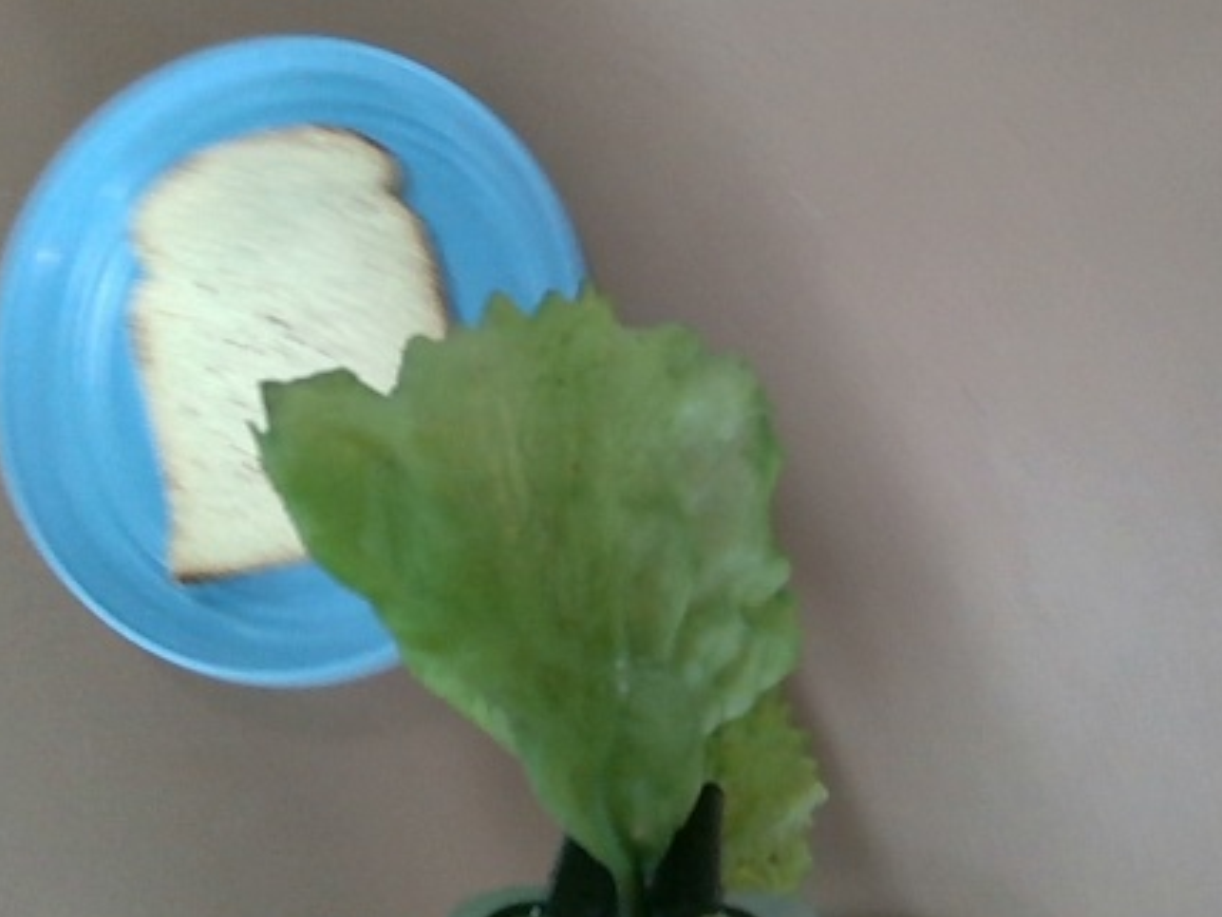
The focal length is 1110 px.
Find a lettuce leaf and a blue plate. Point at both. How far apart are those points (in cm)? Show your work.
Lettuce leaf: pixel (545, 511), depth: about 14.9 cm
Blue plate: pixel (66, 402), depth: about 34.9 cm
Difference in the image plane: about 18.8 cm
Depth difference = 34.9 - 14.9 = 20.0 cm
Distance = sqrt(difference in the image plane^2 + depth difference^2) = sqrt(18.8^2 + 20.0^2) = 27.4 cm
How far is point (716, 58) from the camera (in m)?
0.343
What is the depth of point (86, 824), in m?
0.367
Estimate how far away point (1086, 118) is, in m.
0.326
